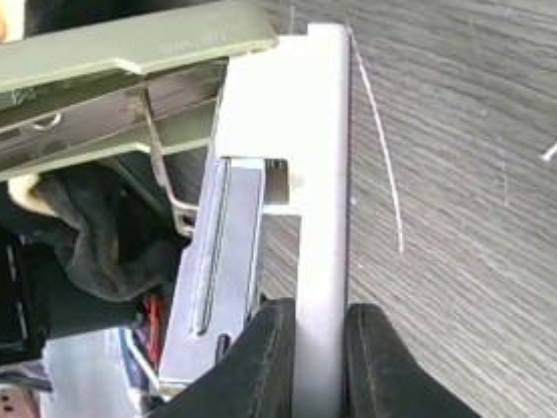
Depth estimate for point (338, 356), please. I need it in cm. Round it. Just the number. 13
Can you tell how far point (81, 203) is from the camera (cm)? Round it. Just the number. 38
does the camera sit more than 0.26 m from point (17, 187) yes
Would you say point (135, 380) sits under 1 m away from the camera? yes
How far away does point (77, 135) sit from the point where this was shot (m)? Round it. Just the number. 0.19
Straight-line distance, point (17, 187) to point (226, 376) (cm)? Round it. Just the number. 30
